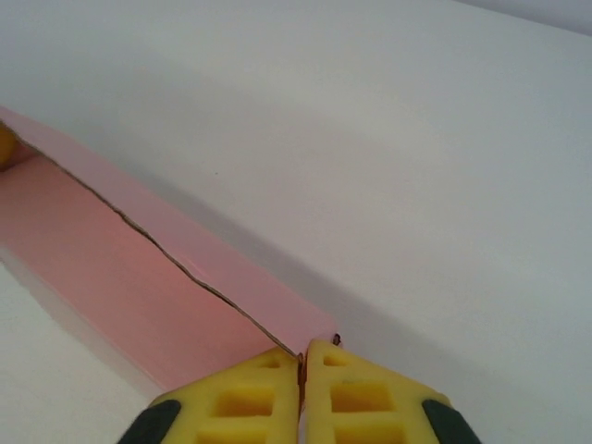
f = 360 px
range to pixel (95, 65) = 36.4 cm.
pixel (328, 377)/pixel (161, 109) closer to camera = Pixel (328, 377).
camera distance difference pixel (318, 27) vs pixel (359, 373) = 35.3 cm.
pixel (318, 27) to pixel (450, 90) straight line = 17.5 cm.
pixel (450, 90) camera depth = 36.1 cm.
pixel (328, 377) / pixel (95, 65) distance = 40.8 cm.
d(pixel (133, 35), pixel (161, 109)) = 14.5 cm.
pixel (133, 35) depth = 40.2 cm.
